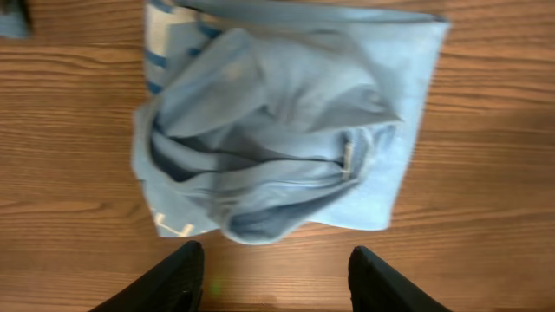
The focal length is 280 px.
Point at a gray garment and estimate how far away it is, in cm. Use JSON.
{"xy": [276, 126], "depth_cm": 21.6}
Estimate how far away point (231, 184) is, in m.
0.21
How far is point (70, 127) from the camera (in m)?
0.26
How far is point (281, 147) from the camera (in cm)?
22.4
